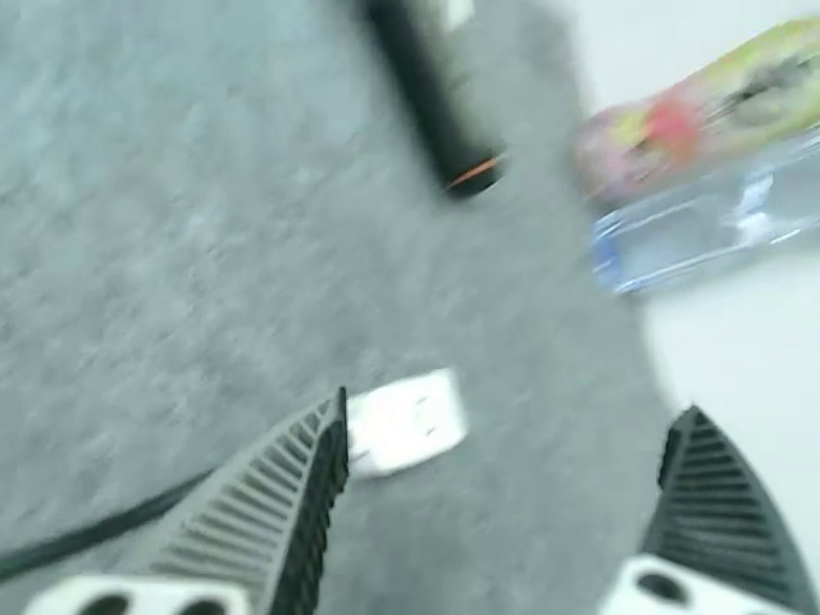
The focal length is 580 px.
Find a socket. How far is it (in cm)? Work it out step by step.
Position in the image: (404, 420)
Edge pixels: (390, 383), (415, 466)
Size in pixels = √((415 - 390)² + (466 - 383)²) = 87 px
Physical size ≈ 3.1 cm
Distance = focal length × physical size / size in pixels = 580 × 3.1 / 87 = 20.7 cm
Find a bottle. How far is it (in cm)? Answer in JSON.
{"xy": [686, 227], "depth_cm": 41.6}
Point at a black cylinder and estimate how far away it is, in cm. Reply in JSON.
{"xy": [429, 90], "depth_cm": 28.4}
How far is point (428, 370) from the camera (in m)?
0.258
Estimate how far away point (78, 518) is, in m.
0.145
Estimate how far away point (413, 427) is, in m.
0.212
